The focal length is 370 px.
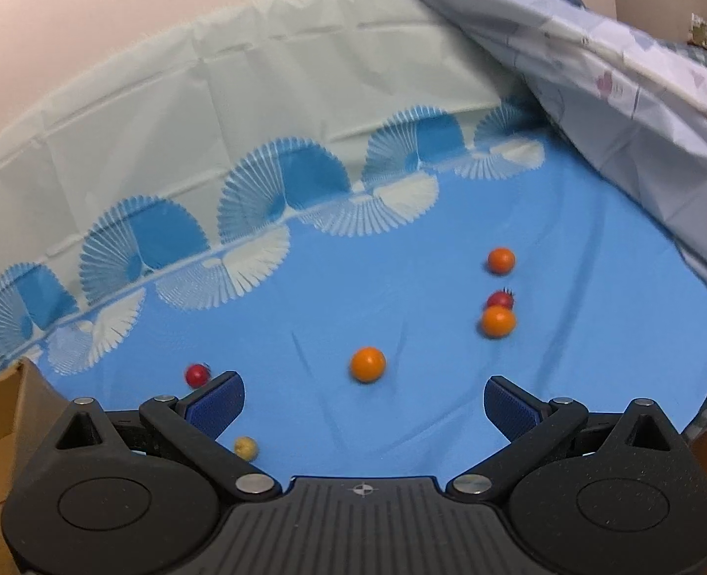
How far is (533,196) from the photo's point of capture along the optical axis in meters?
0.598

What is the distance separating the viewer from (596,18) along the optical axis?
0.522m

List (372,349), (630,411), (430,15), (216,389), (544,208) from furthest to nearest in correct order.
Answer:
(430,15), (544,208), (372,349), (216,389), (630,411)

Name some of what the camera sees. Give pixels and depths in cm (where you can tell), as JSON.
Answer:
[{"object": "orange fruit", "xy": [368, 364], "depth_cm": 38.5}, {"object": "blue sheet", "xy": [417, 265], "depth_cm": 52.6}, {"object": "red fruit", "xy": [197, 375]}, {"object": "crumpled light cloth", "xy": [639, 106], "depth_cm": 43.1}]

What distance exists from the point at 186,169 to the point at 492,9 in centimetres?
68.5

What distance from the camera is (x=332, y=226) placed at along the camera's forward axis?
644mm

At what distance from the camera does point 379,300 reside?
19.26 inches

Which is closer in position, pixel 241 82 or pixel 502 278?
pixel 502 278

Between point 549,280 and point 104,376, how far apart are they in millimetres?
676

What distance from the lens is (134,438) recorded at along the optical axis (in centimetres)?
7.9

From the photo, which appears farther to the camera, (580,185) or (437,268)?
(580,185)

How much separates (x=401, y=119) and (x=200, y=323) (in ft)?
1.782

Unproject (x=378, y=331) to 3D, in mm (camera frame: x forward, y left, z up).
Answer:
(449, -30, -53)

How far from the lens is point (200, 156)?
1.951 feet

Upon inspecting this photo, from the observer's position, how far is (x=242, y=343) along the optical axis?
0.479 meters

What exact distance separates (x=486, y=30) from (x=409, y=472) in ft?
2.724

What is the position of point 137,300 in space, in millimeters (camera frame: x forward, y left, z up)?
(602, 401, -23)

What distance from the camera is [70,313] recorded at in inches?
22.70
